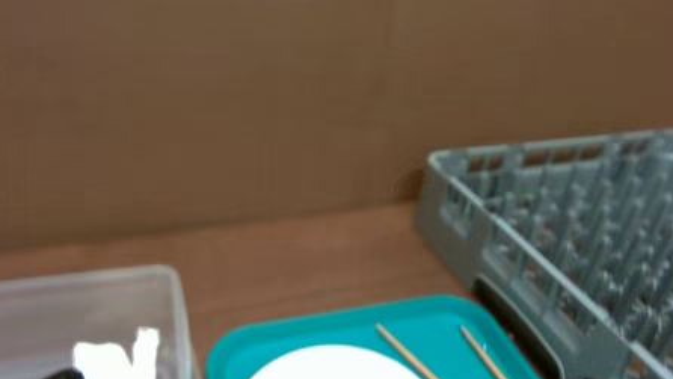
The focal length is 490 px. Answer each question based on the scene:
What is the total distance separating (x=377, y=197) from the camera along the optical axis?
0.736 metres

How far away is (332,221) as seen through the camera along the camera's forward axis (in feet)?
2.291

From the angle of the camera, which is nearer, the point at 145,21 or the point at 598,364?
the point at 598,364

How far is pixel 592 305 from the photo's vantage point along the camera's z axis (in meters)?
0.425

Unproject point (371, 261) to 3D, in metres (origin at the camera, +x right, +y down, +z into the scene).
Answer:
(0.045, 0.093, 0.624)

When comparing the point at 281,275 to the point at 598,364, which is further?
the point at 281,275

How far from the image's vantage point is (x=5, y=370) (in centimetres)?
42.1

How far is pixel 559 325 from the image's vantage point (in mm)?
466

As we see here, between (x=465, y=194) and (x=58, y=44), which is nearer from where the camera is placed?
(x=58, y=44)

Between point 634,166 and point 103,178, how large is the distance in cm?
77.3

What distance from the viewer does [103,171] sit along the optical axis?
0.580 meters

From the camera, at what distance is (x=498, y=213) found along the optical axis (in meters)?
0.707

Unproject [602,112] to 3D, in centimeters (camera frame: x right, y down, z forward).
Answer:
(43.0, -12.3, 80.5)

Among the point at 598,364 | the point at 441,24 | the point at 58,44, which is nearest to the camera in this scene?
the point at 598,364

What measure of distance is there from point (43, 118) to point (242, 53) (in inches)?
8.98

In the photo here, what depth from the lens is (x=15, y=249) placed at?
590mm

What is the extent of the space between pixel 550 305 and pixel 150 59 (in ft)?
1.601

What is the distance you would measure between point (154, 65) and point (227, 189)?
7.06 inches

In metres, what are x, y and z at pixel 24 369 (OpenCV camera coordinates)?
(-0.283, 0.163, 0.426)

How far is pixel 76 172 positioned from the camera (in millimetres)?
570

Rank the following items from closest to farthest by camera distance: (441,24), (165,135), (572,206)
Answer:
1. (165,135)
2. (441,24)
3. (572,206)

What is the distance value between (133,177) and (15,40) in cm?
18.6

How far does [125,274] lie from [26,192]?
0.247m
